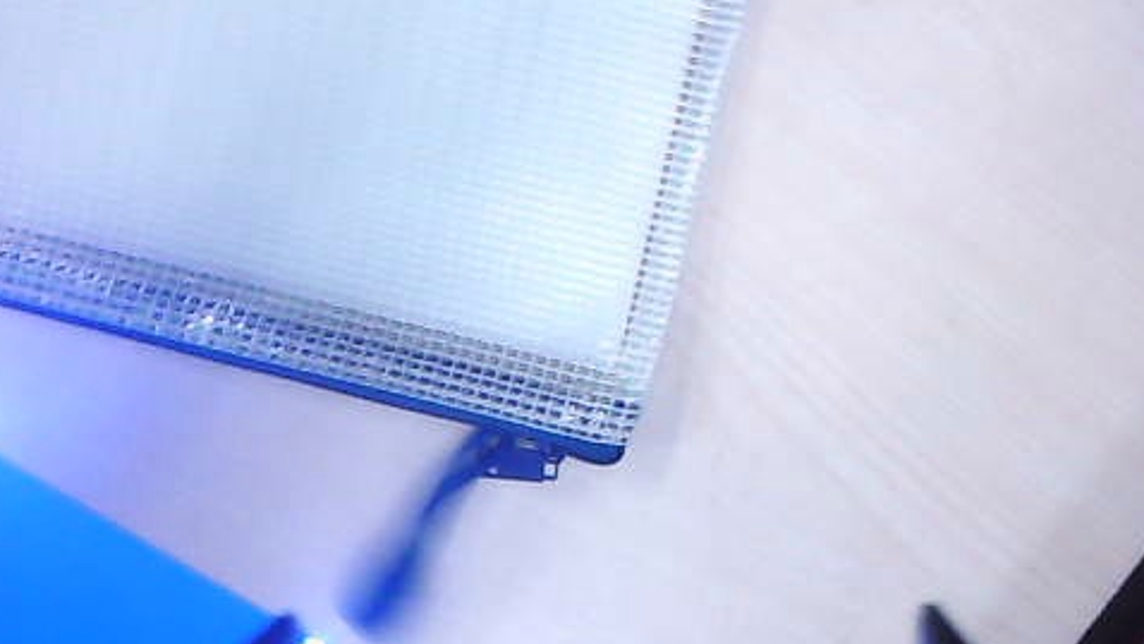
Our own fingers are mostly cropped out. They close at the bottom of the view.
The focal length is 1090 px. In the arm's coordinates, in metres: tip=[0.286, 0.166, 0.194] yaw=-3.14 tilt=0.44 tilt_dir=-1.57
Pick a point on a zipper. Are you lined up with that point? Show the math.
Zipper: at (518, 460)
Where the gripper would land: (696, 282)
Error right in the picture ≈ -0.042 m
Error up in the picture ≈ -0.045 m
Picture right, in the arm's axes = (cos(yaw), sin(yaw)) = (cos(-3.14), sin(-3.14)) = (-1.000, -0.002)
Picture up, in the arm's axes = (-sin(yaw), cos(yaw)) = (0.002, -1.000)
Move = error right × picture right + error up × picture up = -0.042 × (-1.000, -0.002) + (-0.045) × (0.002, -1.000) = (0.042, 0.045) m
Target = tip + move = (0.286, 0.166) + (0.042, 0.045) = (0.328, 0.211) m
Distance to move = √(0.042² + 0.045²) = 0.062 m
Lined up (within 0.02 m)? 0.062 ≥ 0.02, so no
